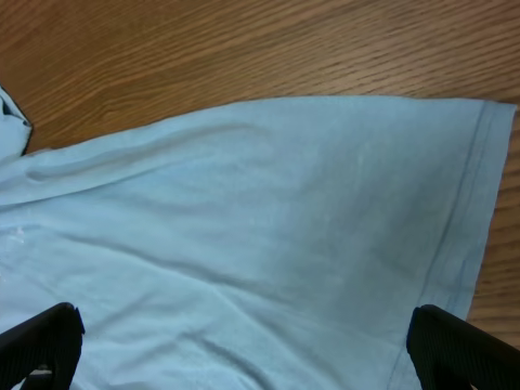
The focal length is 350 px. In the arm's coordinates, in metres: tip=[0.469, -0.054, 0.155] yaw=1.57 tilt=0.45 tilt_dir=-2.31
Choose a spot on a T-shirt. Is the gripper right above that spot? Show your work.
T-shirt: at (225, 217)
Spot straight below the gripper: (323, 216)
Error right in the picture ≈ -0.074 m
Error up in the picture ≈ -0.007 m
Picture right, in the arm's axes = (cos(yaw), sin(yaw)) = (cos(1.57), sin(1.57)) = (0.001, 1.000)
Picture up, in the arm's axes = (-sin(yaw), cos(yaw)) = (-1.000, 0.001)
Move = error right · picture right + error up · picture up = -0.074 · (0.001, 1.000) + (-0.007) · (-1.000, 0.001) = (0.007, -0.074) m
Target = tip + move = (0.469, -0.054) + (0.007, -0.074) = (0.476, -0.128) m
Length of the move = √(0.007² + (-0.074)²) = 0.074 m
Lined up (within 0.02 m)? 0.074 ≥ 0.02, so no
